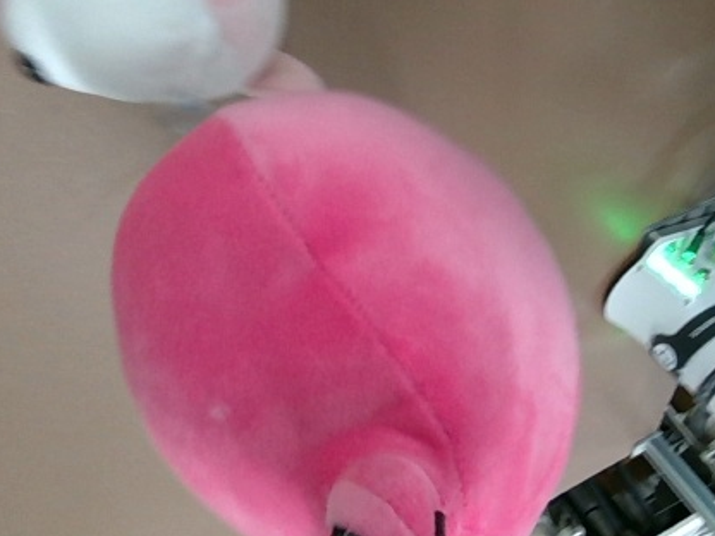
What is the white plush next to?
The white plush is next to a big, round pink plush.
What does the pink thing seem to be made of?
It seems to be made of soft, plush fabric.
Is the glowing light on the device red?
No, it's green.
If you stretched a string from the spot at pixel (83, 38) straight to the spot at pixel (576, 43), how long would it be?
17.0 inches
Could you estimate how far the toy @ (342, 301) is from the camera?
6.5 inches.
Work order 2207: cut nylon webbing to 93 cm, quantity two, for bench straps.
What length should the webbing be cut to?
93 cm
